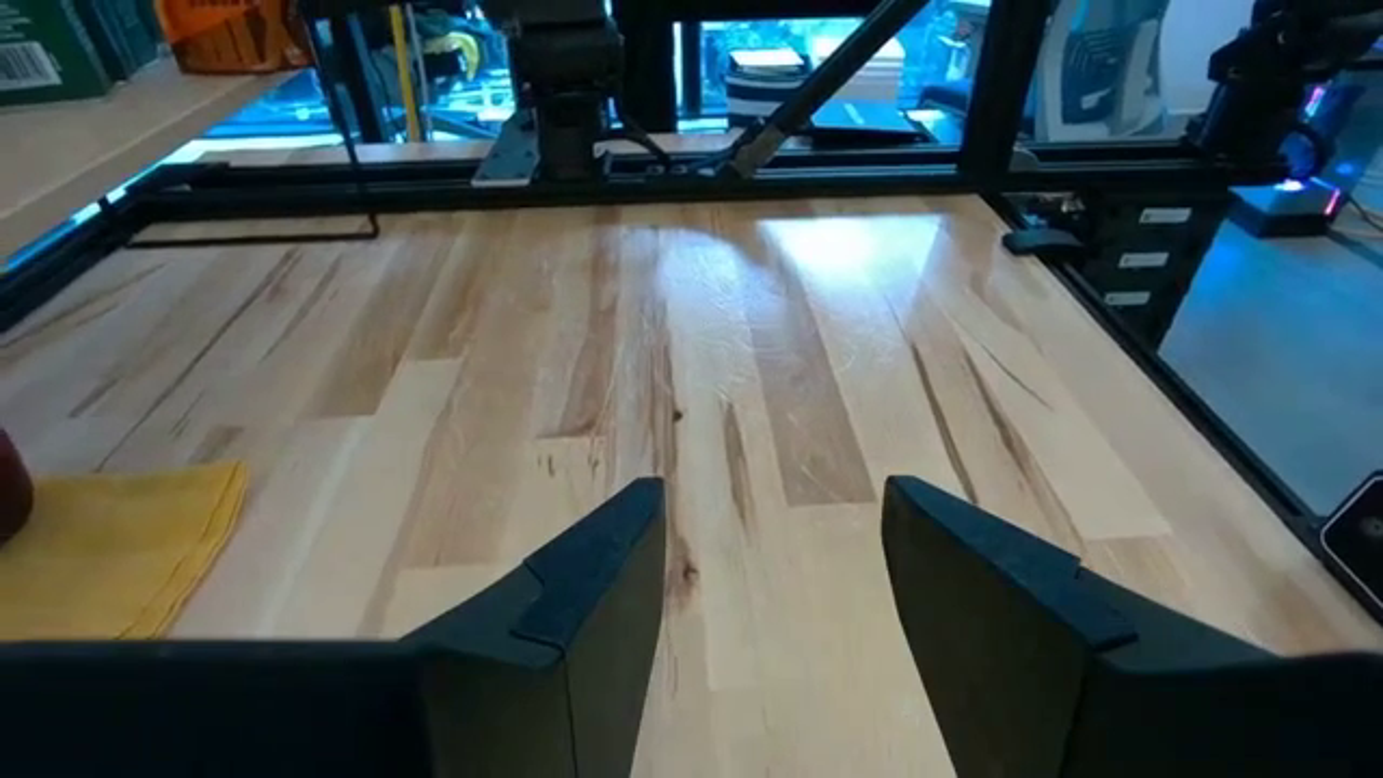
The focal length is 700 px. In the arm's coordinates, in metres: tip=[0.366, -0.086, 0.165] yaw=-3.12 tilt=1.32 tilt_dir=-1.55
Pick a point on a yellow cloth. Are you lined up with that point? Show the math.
Yellow cloth: pixel (109, 560)
Going straight down, the gripper lands: below the picture
Offset right in the picture ≈ -0.269 m
Offset up in the picture ≈ 0.130 m
Picture right, in the arm's axes = (cos(yaw), sin(yaw)) = (cos(-3.12), sin(-3.12)) = (-1.000, -0.022)
Picture up, in the arm's axes = (-sin(yaw), cos(yaw)) = (0.022, -1.000)
Move = offset right × picture right + offset up × picture up = -0.269 × (-1.000, -0.022) + 0.130 × (0.022, -1.000) = (0.272, -0.124) m
Goal = tip + move = (0.366, -0.086) + (0.272, -0.124) = (0.638, -0.210) m
Distance to move = √(0.272² + (-0.124)²) = 0.299 m
Lined up (within 0.02 m)? 0.299 ≥ 0.02, so no
